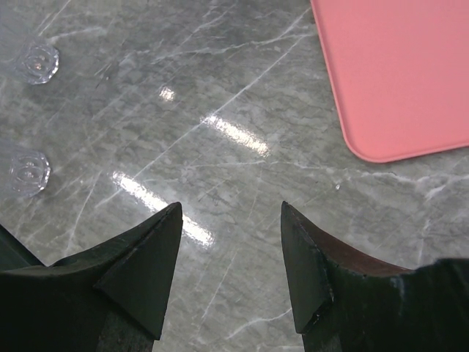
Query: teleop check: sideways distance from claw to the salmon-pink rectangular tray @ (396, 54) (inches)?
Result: Right: 6.7 inches
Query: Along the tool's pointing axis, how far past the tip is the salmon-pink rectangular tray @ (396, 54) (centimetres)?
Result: 21.1 centimetres
